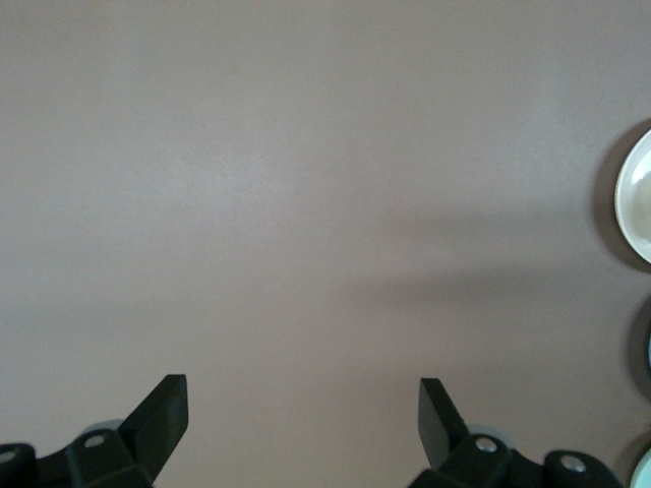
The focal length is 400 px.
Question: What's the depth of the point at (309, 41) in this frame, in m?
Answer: 0.472 metres

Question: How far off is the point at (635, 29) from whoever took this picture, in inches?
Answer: 18.1 inches

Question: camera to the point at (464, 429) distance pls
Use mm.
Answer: 116 millimetres

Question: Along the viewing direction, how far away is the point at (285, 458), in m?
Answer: 0.535 metres

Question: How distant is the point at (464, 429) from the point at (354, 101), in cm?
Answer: 43.1 centimetres

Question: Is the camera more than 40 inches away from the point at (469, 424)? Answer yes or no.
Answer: no

